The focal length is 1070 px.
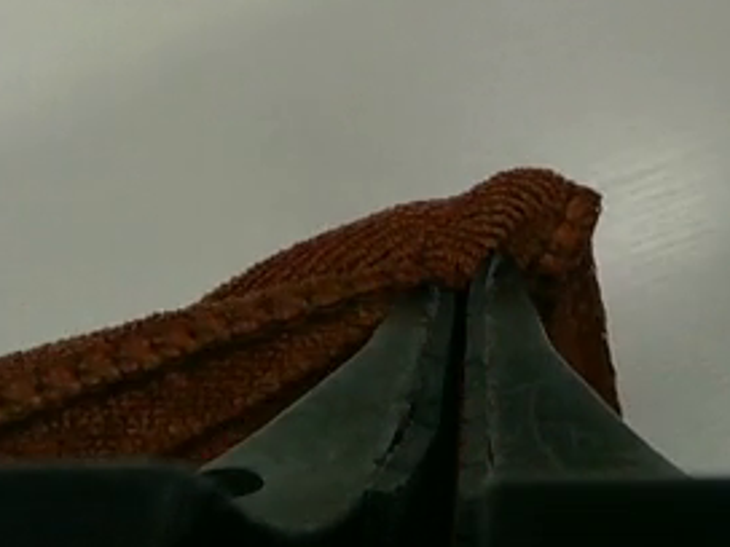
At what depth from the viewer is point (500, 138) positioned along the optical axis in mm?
389

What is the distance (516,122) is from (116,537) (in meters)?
0.365

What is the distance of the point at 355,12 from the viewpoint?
1.315 ft

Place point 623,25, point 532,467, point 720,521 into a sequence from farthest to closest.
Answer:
point 623,25 > point 532,467 > point 720,521

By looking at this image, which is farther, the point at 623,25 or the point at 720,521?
the point at 623,25

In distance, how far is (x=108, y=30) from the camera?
1.368 ft

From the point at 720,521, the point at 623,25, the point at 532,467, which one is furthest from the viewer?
the point at 623,25

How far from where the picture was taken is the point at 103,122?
0.415 meters

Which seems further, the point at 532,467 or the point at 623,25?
the point at 623,25

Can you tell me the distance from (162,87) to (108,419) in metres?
0.263

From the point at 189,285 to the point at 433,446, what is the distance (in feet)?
1.073

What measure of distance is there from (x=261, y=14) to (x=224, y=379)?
26.8cm

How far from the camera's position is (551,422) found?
0.088 meters

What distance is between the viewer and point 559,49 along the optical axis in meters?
0.387

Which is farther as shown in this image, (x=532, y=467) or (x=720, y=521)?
(x=532, y=467)

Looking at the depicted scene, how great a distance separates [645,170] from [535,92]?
0.164 feet

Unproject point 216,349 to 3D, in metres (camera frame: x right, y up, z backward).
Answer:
(-0.021, -0.011, -0.164)

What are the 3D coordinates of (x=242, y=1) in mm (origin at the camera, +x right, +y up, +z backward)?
(-47, 105, -408)

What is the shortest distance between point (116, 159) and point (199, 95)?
0.039m

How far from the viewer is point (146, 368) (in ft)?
0.543

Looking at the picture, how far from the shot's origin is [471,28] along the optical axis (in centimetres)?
39.3

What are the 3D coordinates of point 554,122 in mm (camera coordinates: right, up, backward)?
(70, 56, -386)

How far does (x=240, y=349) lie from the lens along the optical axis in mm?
163
